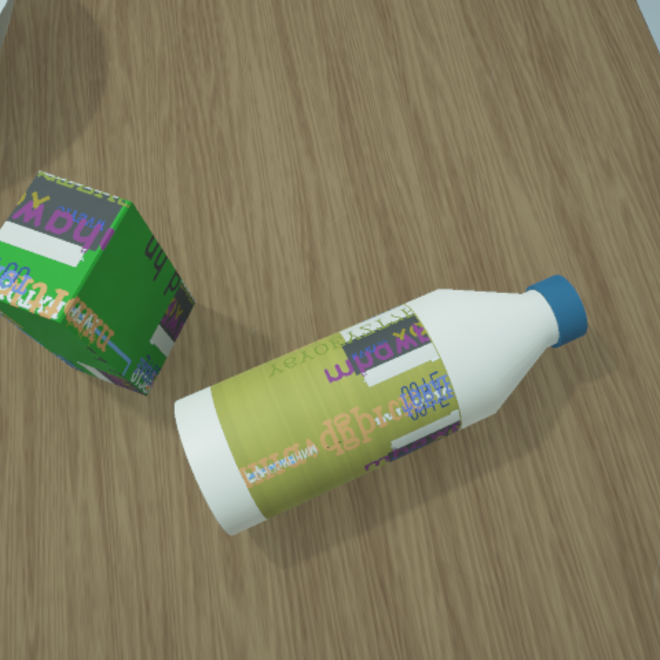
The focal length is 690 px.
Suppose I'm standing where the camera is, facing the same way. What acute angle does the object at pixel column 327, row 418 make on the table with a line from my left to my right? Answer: 23 degrees
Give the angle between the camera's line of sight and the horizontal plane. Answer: 68 degrees
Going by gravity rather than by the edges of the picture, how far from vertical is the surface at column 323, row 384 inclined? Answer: 84 degrees
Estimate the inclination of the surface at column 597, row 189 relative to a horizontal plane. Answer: 0 degrees
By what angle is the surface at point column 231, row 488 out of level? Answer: 38 degrees
